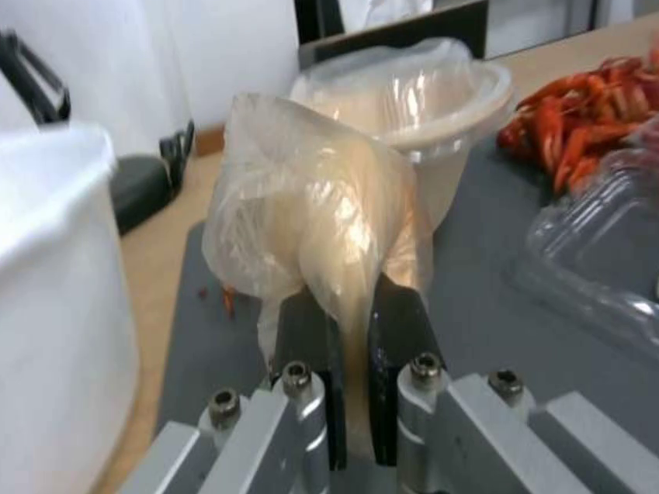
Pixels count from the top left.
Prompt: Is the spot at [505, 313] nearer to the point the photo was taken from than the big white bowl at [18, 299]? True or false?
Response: False.

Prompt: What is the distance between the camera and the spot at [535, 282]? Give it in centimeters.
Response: 19.7 cm.

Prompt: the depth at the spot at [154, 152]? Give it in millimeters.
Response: 513 mm.

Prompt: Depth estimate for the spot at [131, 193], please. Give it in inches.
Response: 13.7 in.

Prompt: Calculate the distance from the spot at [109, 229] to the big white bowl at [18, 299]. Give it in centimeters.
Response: 5.3 cm.

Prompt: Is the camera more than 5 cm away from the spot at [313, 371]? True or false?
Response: True.

